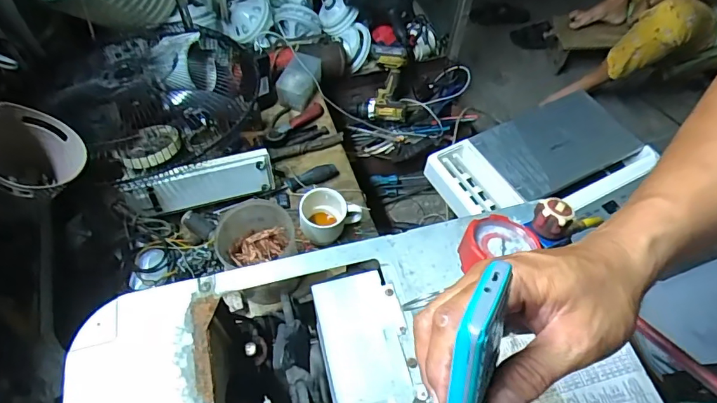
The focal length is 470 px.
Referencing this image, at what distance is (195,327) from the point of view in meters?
0.453

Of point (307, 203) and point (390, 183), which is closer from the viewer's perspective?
point (307, 203)

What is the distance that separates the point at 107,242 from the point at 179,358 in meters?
0.588

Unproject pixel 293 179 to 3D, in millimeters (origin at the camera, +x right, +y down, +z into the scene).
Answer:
(-147, -49, 1067)

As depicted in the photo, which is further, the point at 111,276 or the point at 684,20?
the point at 684,20

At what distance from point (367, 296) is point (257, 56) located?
2.537 feet

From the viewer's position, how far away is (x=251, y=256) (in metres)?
0.862

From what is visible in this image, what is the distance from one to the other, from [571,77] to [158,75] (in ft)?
4.666

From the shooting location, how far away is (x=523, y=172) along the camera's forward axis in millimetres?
1047

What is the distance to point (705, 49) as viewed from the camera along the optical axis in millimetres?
1564

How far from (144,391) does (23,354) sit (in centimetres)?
44.6

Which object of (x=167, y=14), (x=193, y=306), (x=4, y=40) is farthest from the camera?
(x=167, y=14)

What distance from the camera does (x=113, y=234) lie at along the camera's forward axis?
36.43 inches

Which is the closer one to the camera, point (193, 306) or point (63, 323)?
point (193, 306)

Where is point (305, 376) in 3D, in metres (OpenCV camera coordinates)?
(-0.054, 0.179, 0.483)

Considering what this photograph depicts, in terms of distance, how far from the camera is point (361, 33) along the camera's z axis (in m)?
1.484

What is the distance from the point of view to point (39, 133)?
687mm

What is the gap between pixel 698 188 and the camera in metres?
0.293

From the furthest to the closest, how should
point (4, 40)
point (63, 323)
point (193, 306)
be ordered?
point (4, 40)
point (63, 323)
point (193, 306)

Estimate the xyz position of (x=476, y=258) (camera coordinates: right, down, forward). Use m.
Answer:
(0.105, 0.051, 0.424)

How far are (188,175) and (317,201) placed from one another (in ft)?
0.855

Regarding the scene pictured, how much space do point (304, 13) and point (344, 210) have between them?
753 mm

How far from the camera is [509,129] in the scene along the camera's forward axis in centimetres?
112.0
